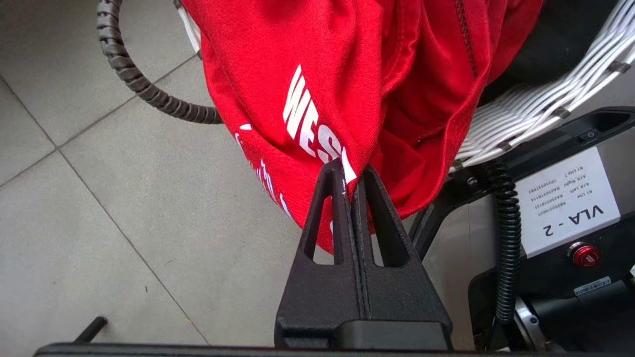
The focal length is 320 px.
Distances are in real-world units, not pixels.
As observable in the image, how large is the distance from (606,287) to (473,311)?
0.156m

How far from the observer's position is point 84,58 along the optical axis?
587 millimetres

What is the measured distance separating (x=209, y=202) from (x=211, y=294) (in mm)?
230

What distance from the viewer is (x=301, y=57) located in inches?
5.47

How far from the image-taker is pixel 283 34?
0.491 feet

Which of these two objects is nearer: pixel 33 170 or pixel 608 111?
pixel 608 111

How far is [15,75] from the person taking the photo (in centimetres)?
60.6

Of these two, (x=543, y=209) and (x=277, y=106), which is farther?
(x=543, y=209)

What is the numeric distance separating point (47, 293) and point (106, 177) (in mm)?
367

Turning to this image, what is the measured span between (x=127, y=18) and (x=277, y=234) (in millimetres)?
478

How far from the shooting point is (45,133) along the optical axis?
0.640 metres

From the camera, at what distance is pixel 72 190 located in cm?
67.7

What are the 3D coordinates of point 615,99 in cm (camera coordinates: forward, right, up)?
(51.9, 49.0, 13.2)

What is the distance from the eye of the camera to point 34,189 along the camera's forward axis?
2.240 ft

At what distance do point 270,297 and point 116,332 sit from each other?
40.9 cm

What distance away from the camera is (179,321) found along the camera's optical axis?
768 millimetres

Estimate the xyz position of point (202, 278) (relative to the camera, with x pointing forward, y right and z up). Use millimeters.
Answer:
(721, -250, -218)

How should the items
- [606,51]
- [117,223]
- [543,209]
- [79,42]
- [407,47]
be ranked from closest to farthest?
[407,47] → [606,51] → [543,209] → [79,42] → [117,223]

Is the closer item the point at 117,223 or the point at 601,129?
the point at 601,129

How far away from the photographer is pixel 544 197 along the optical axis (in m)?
0.332

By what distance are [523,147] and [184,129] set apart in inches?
21.68

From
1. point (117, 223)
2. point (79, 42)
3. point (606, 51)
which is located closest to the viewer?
point (606, 51)

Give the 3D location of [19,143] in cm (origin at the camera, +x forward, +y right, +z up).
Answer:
(65.0, -59.2, 7.5)
